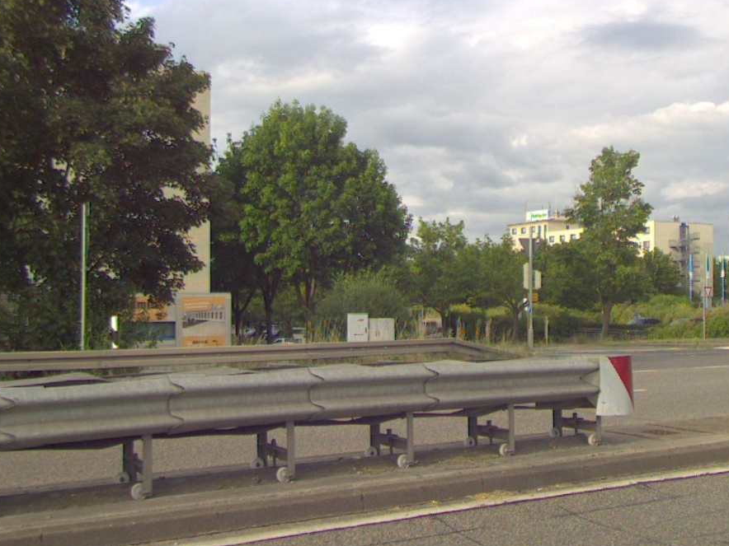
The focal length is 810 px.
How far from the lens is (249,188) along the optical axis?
43.3 metres

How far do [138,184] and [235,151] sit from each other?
87.4ft

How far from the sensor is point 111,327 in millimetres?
14491

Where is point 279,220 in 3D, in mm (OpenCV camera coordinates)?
(-4371, -2580, 41723)

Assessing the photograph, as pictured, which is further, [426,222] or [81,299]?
[426,222]

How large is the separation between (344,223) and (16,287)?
84.8 ft

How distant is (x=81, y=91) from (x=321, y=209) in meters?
25.0

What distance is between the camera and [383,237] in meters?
45.2

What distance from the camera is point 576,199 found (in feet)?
184

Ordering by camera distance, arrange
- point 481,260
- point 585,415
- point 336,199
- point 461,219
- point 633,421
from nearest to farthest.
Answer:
point 585,415 → point 633,421 → point 336,199 → point 481,260 → point 461,219

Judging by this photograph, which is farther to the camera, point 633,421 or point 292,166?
point 292,166

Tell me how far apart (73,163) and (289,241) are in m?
25.0

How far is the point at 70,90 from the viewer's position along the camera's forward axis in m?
15.8

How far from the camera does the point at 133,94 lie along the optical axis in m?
15.9

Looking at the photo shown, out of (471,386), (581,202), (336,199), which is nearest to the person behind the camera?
(471,386)

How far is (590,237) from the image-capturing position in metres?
59.0

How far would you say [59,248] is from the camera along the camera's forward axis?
53.7 ft

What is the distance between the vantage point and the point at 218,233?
42361mm

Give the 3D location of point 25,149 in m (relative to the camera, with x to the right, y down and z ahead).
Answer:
(-7.42, -2.60, 17.91)

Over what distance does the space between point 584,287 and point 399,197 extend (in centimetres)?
1957

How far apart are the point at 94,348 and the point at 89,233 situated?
129 inches

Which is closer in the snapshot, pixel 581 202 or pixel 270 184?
pixel 270 184

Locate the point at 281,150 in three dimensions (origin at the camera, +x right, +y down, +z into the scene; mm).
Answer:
(-4220, -6014, 41616)
